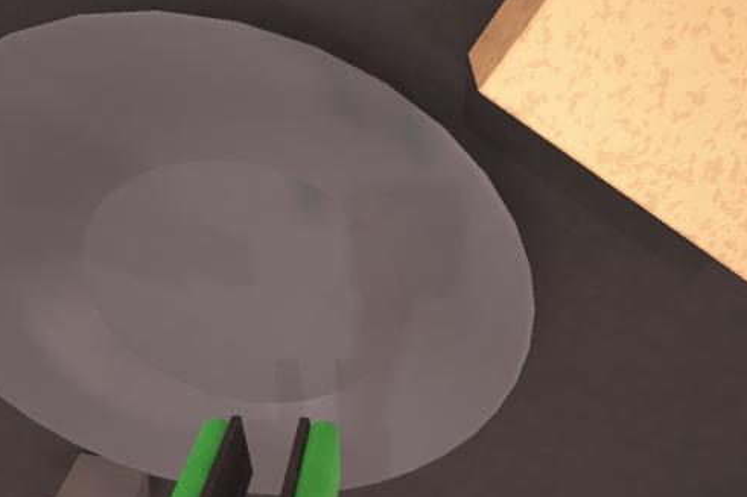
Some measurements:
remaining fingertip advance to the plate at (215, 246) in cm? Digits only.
5.4
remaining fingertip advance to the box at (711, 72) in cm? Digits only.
2.5
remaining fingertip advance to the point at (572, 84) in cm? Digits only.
2.5
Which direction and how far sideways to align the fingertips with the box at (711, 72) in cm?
right by 8.7
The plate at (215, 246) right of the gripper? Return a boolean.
false
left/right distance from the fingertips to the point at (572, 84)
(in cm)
right by 6.1
